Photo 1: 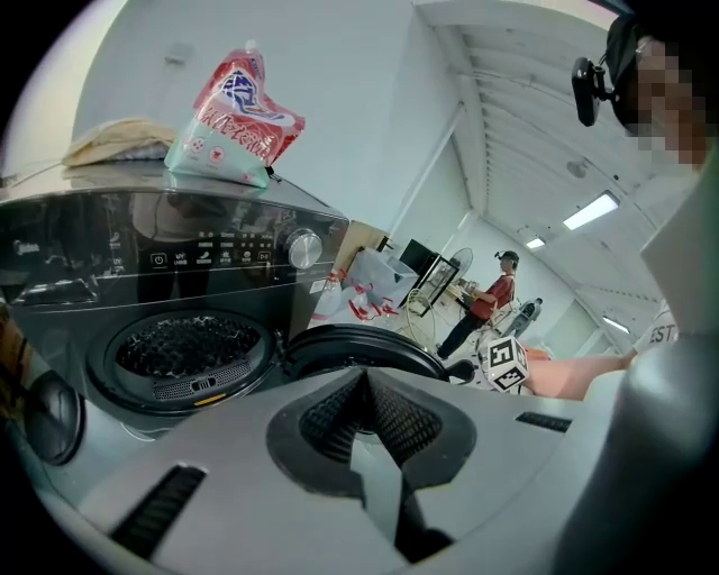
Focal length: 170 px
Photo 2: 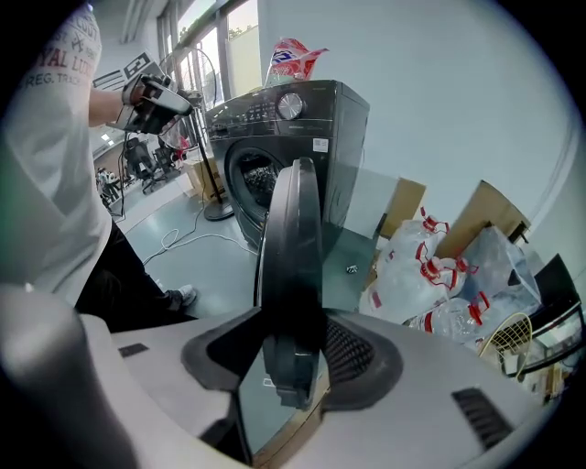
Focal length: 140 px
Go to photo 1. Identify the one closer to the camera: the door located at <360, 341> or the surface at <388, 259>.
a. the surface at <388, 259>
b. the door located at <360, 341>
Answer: b
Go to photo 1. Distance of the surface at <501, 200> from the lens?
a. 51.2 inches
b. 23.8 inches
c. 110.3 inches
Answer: c
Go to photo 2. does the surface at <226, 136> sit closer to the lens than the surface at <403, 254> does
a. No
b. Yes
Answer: b
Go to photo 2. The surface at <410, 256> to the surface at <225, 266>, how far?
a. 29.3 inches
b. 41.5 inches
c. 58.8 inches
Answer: b
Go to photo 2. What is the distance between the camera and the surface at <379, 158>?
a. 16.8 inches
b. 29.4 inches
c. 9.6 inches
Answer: b
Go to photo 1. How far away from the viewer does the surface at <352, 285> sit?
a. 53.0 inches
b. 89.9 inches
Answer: a
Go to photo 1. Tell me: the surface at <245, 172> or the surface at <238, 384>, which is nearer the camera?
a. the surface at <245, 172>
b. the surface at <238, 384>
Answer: a
